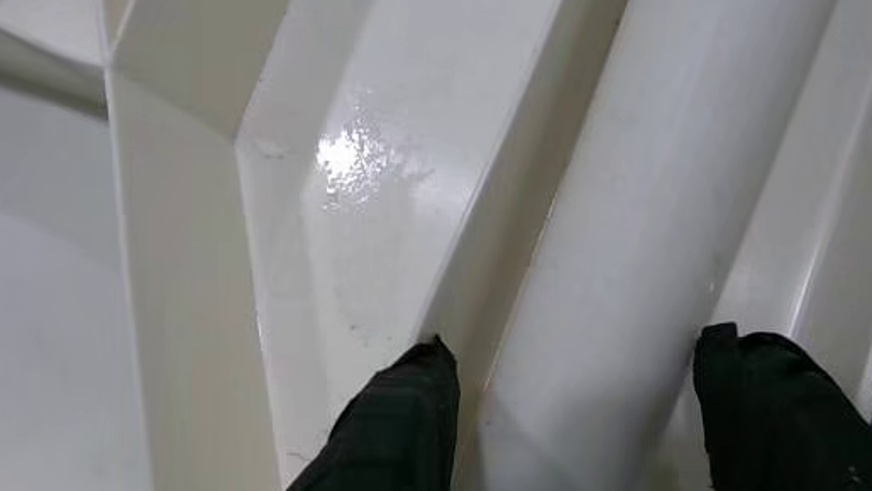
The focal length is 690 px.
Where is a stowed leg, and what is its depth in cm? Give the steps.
Pixel: (652, 227)
Edges: (538, 246), (708, 314)
Size in the image = √((708 - 538)² + (314 - 246)²) = 183 px
True size ≈ 2.8 cm
Distance from the camera = focal length × true size / size in the image = 690 × 2.8 / 183 = 10.6 cm
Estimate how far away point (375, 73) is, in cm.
14.7
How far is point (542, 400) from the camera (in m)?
0.099
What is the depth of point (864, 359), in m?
0.106
